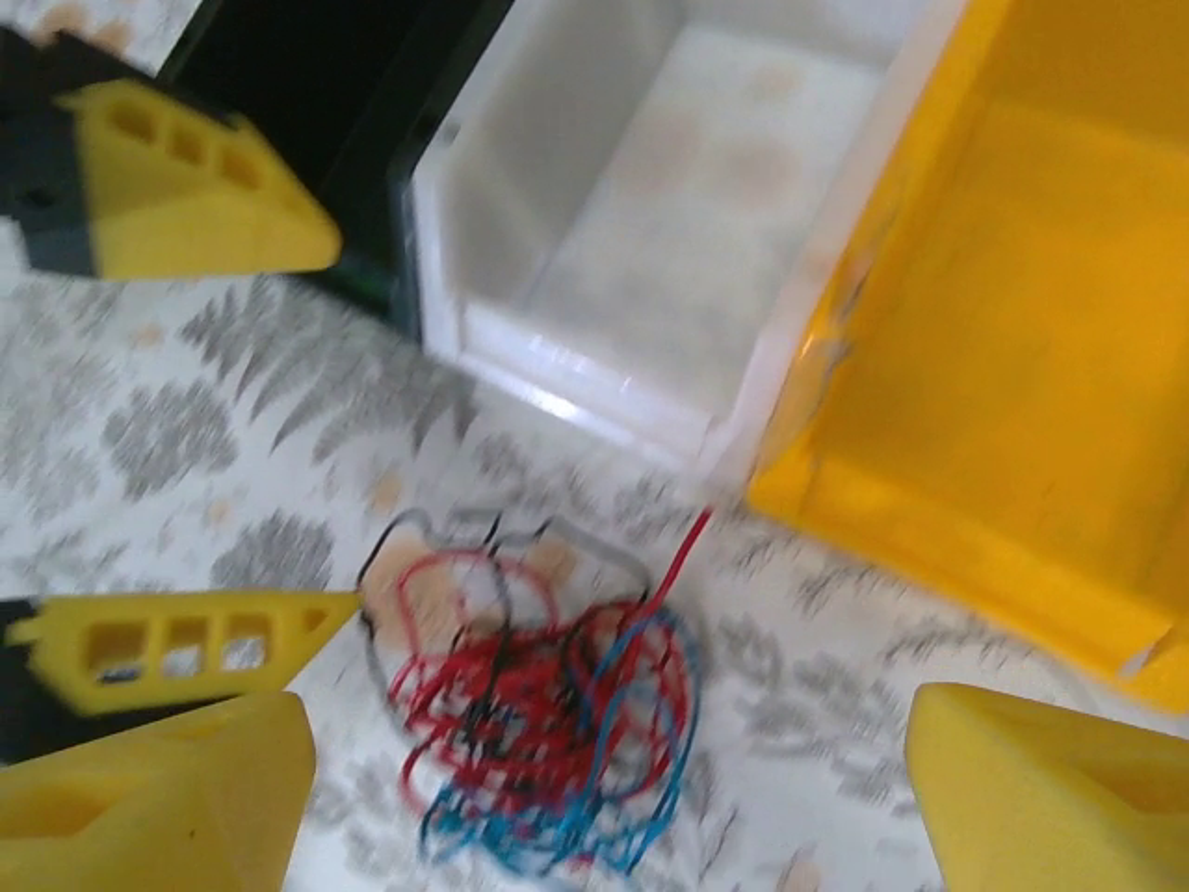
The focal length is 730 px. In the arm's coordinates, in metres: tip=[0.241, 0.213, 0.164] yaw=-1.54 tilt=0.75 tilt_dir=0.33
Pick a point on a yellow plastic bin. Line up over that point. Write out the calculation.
Yellow plastic bin: at (979, 432)
Where the gripper would land: (725, 674)
Error right in the picture: about 0.084 m
Error up in the picture: about 0.071 m
Picture right, in the arm's axes = (cos(yaw), sin(yaw)) = (cos(-1.54), sin(-1.54)) = (0.031, -1.000)
Picture up, in the arm's axes = (-sin(yaw), cos(yaw)) = (1.000, 0.031)
Move = error right * picture right + error up * picture up = 0.084 * (0.031, -1.000) + 0.071 * (1.000, 0.031) = (0.074, -0.082) m
Target = tip + move = (0.241, 0.213) + (0.074, -0.082) = (0.315, 0.131) m
Length of the move = sqrt(0.074^2 + (-0.082)^2) = 0.110 m
Lined up to begin with (within 0.02 m)? 0.110 >= 0.02, so no
